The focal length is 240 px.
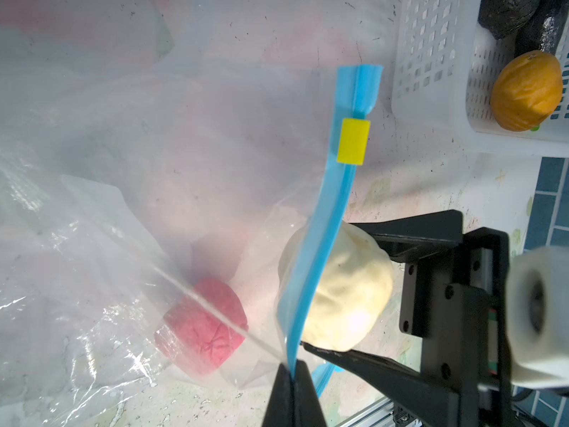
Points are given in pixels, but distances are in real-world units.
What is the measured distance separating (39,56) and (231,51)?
12.7cm

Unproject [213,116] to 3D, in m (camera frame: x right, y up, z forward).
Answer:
(-0.061, 0.076, 0.215)

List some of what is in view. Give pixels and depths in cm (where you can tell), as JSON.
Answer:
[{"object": "zipper", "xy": [327, 222]}, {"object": "yellow slider", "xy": [352, 140], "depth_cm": 8.2}]

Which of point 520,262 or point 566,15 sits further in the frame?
point 566,15

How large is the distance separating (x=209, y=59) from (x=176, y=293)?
0.194 m

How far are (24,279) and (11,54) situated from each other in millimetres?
145

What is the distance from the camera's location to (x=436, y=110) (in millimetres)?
202

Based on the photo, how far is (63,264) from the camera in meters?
0.193

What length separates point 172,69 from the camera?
19.9 cm

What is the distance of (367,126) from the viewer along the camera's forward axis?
0.081m

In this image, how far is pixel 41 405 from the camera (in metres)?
0.202

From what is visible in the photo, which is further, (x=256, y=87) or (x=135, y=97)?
(x=256, y=87)

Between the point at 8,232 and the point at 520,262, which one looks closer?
the point at 520,262

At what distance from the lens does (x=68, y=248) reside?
0.192 metres

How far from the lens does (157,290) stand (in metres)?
0.221

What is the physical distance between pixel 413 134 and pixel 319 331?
0.273 metres

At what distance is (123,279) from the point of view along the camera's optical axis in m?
0.210

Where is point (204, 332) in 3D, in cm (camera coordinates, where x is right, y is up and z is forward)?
(-8.3, -11.7, 24.5)
